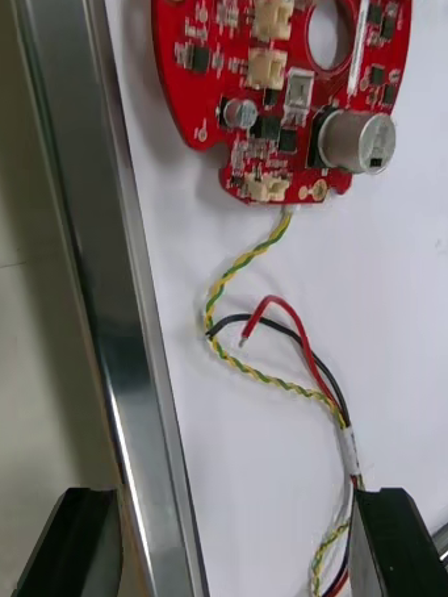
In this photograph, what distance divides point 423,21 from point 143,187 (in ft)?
0.37

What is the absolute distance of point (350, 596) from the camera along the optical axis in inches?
9.40

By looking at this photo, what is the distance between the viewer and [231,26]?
0.12 m

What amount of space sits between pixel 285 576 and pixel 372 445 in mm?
62

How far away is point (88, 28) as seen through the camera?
96mm

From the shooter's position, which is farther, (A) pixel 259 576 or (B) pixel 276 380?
(A) pixel 259 576

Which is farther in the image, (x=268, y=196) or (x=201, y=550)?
(x=201, y=550)

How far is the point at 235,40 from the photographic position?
4.78 inches

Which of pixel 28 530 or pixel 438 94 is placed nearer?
pixel 28 530

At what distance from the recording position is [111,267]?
11.5cm

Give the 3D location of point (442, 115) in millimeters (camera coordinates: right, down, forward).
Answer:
(79, -66, 180)

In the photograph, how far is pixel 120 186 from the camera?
0.363 ft

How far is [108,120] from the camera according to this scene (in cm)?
10.4

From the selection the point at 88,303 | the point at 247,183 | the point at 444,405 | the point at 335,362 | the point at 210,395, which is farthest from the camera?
the point at 444,405

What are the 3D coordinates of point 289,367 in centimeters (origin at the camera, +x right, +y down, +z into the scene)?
(2.2, 2.3, 17.8)

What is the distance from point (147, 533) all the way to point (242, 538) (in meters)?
0.06

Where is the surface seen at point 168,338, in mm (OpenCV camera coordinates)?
(-15, 11, 147)

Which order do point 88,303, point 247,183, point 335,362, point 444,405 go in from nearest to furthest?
1. point 88,303
2. point 247,183
3. point 335,362
4. point 444,405

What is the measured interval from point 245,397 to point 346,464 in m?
0.07

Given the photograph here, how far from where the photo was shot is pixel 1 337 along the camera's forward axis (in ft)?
0.40

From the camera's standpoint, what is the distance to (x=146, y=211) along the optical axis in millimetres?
131

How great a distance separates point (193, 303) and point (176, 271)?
0.01m

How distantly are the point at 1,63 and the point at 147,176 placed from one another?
1.60 inches
